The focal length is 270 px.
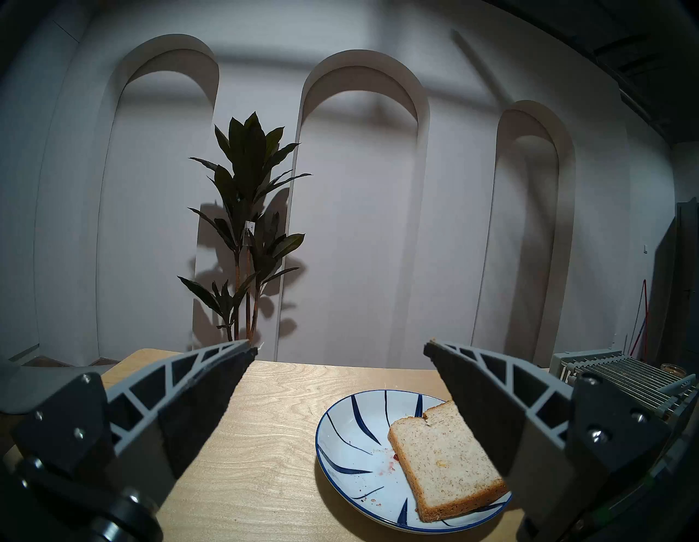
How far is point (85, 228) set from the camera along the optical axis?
1388 mm

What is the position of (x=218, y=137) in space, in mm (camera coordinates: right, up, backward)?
(-586, 608, -1152)

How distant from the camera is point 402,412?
12.86 inches

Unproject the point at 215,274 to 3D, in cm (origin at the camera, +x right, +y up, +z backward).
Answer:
(-74.3, -3.3, -147.3)

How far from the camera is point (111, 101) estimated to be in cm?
135.4

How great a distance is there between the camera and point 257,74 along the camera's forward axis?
4.569 ft

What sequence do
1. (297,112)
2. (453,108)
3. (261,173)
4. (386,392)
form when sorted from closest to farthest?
1. (386,392)
2. (261,173)
3. (297,112)
4. (453,108)

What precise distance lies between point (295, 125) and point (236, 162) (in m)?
0.49

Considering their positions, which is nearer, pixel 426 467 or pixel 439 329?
pixel 426 467

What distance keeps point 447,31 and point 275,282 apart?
202.9 centimetres

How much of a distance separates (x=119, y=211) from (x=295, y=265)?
1.21 m

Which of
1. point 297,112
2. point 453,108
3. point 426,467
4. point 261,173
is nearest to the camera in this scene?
point 426,467

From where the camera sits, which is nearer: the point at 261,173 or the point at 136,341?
the point at 261,173

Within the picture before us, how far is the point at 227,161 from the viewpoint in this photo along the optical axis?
1408 mm

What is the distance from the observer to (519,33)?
1602 mm

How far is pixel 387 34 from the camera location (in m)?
1.48

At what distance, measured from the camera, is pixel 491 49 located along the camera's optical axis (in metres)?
1.58

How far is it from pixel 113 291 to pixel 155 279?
341 millimetres

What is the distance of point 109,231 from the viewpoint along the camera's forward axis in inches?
59.98

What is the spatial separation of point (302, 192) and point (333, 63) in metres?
0.84

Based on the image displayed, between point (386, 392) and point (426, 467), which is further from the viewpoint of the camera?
point (386, 392)

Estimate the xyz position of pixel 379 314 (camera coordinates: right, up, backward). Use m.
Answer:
(0.240, -0.316, -1.829)

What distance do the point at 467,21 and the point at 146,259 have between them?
2.75m
